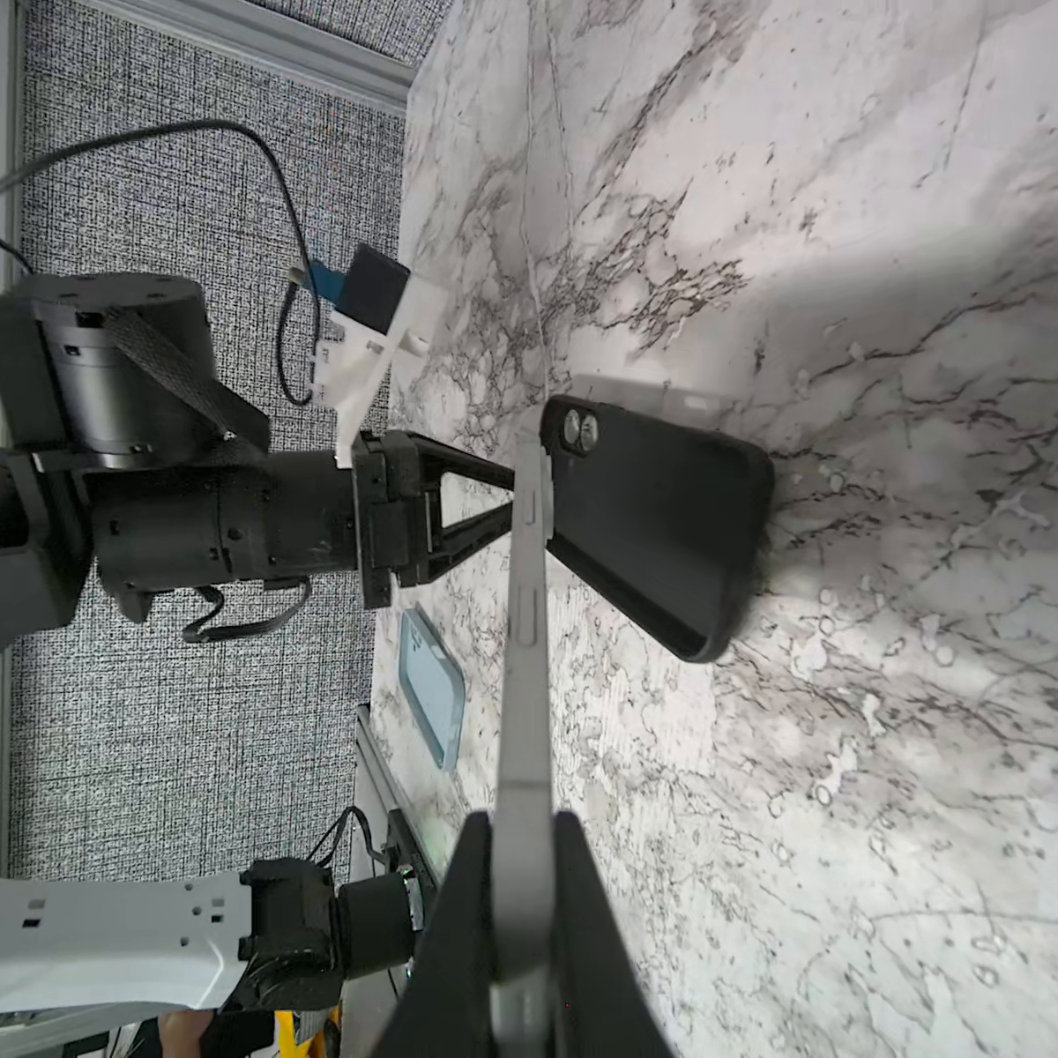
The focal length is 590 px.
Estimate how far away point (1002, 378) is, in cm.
14.0
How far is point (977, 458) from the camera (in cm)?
14.4
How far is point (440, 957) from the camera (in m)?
0.07
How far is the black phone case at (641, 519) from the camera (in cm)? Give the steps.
Actual size ≈ 7.6 cm
Edges: (618, 607), (668, 423)
Size in the image = √((668 - 618)² + (607 - 423)²) = 191 px
Depth = focal length · actual size / size in the image = 590 · 7.6 / 191 = 23.5 cm
